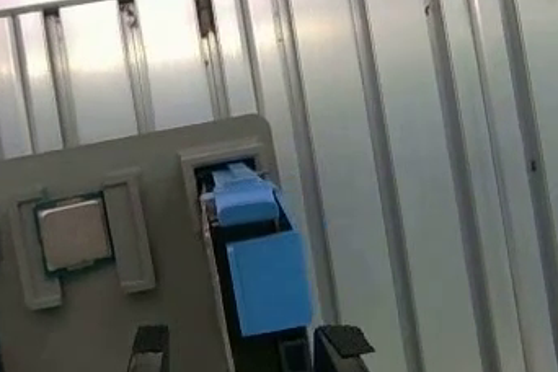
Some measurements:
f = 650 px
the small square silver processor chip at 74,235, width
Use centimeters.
about 3 centimeters
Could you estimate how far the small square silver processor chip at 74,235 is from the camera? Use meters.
about 0.32 meters
